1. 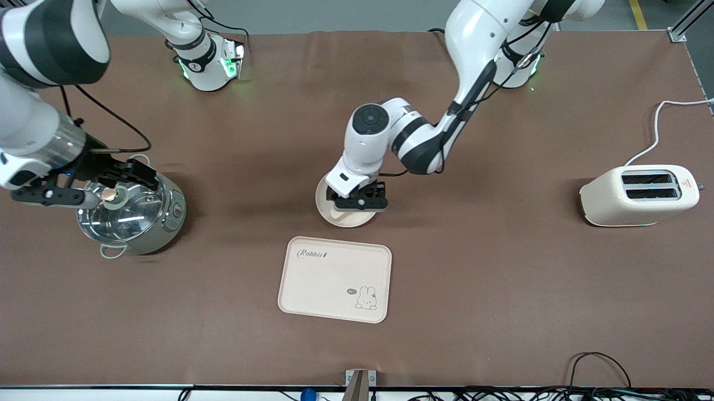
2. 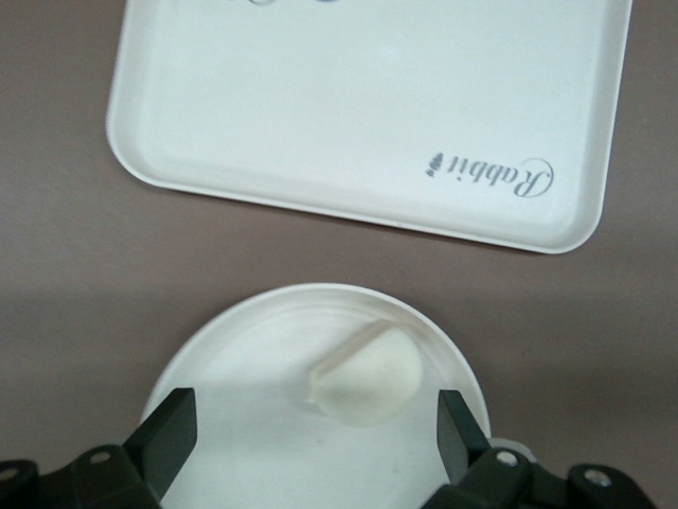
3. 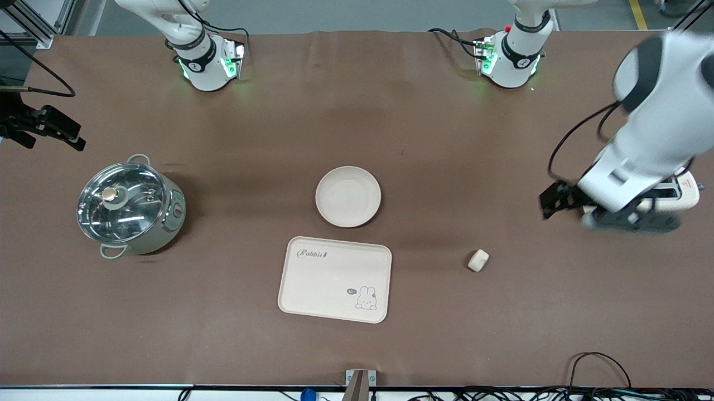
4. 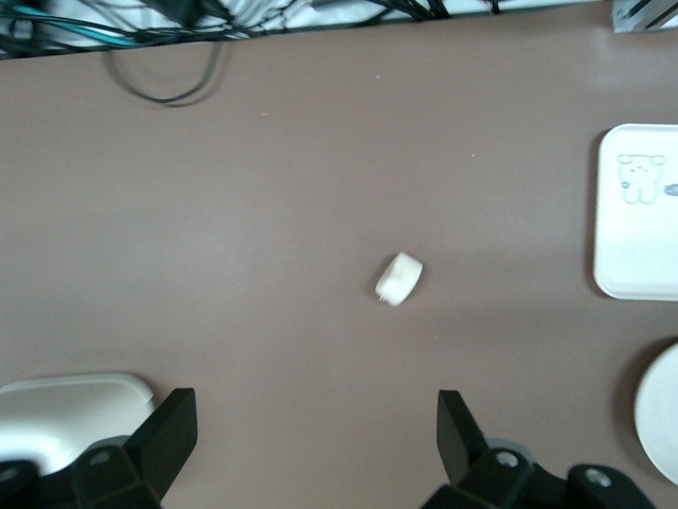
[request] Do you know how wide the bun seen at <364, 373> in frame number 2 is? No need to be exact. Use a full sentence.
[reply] From the image, the width of the bun seen at <364, 373> in frame number 2 is estimated at 67 mm.
